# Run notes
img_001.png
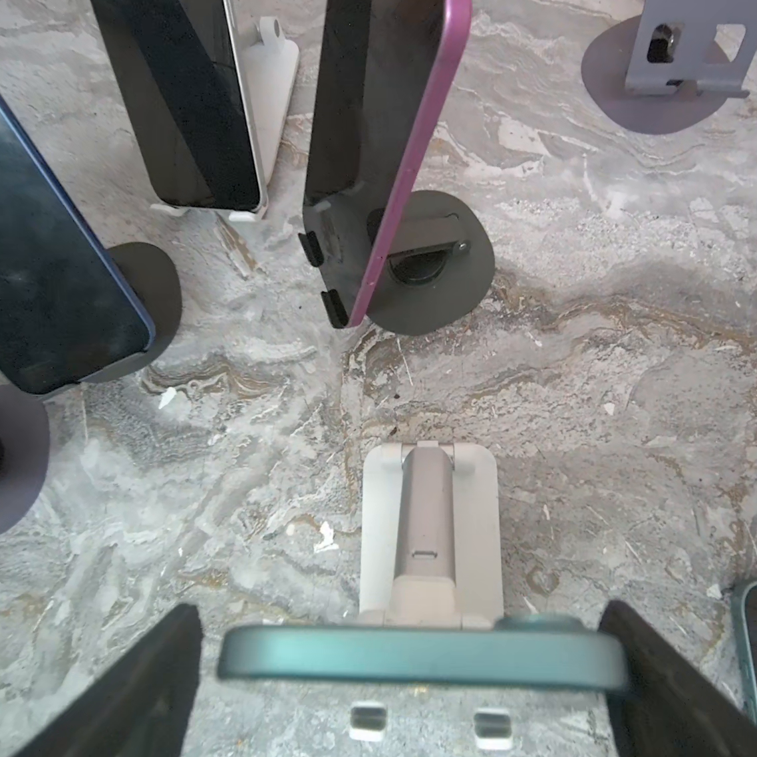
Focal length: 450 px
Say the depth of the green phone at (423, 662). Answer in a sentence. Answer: The range from the camera to the green phone at (423, 662) is 71 millimetres.
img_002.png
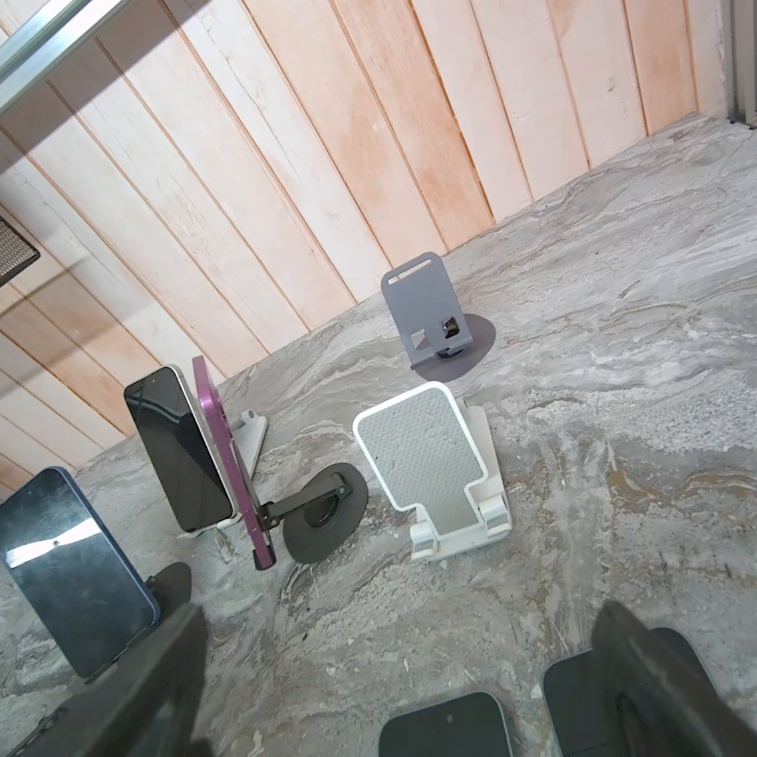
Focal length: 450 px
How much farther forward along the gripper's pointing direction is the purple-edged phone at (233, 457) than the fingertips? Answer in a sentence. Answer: The gripper's remaining advance to be level with the purple-edged phone at (233, 457) is 179 millimetres.
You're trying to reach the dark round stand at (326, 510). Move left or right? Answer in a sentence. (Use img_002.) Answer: The lateral correction needed for the dark round stand at (326, 510) is to the left.
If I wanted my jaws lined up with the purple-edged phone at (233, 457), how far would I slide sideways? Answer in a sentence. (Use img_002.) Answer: The TCP must translate sideways to align with the purple-edged phone at (233, 457), by 105 millimetres to the left.
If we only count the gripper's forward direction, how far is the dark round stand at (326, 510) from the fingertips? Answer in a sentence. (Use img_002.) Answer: Projected onto the approach axis, the distance from the fingertips to the dark round stand at (326, 510) comes to 221 millimetres.
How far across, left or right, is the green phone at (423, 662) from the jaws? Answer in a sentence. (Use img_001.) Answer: Laterally, the green phone at (423, 662) lies away from the gripper tips by 5 millimetres to the right.
